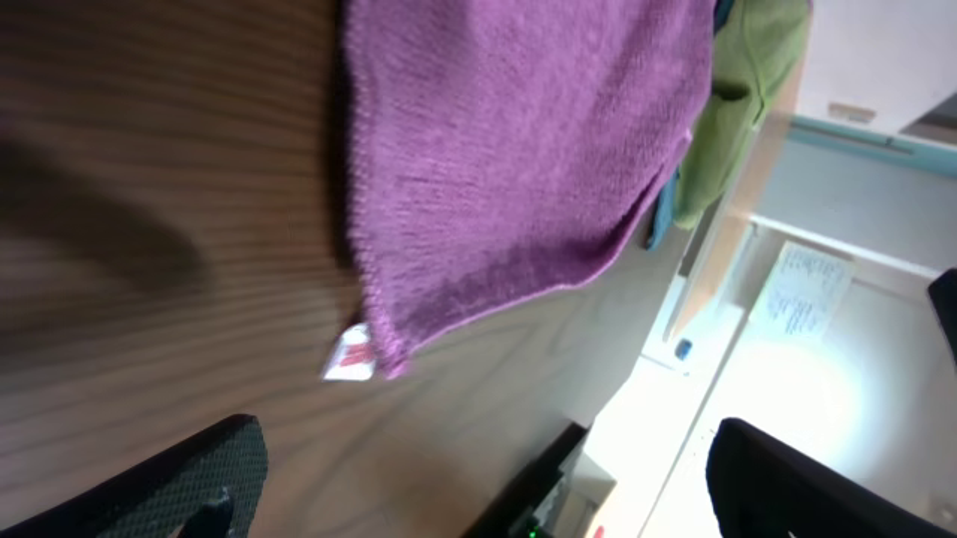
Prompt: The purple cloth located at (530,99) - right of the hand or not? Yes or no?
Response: yes

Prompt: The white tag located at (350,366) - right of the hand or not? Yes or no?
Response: no

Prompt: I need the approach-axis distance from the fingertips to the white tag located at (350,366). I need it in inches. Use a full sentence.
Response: The forward offset of the white tag located at (350,366) from the gripper's fingertips along the approach axis is 2.6 inches.

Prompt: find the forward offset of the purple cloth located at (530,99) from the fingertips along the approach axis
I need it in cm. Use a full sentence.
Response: Along where the gripper points, the separation between its tips and the purple cloth located at (530,99) is 13.3 centimetres.

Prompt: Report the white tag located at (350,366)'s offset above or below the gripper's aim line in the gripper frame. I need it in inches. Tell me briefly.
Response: The gripper should go 1.3 inches down.

